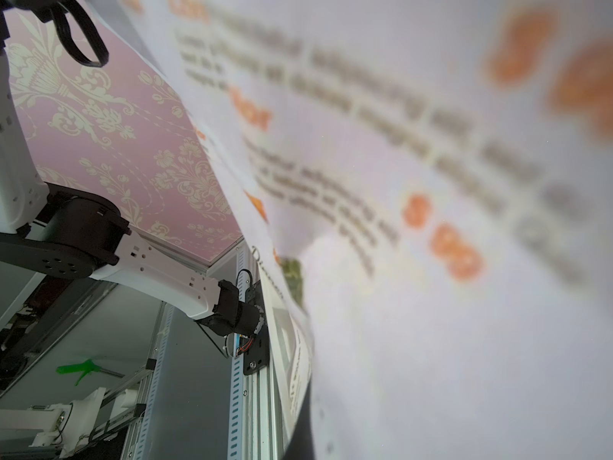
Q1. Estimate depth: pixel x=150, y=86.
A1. 554mm

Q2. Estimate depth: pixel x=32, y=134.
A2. 595mm

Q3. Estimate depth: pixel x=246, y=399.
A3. 547mm

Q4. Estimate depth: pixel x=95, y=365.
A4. 1447mm

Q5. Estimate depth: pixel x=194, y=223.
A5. 819mm

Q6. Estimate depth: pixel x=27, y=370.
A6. 1385mm

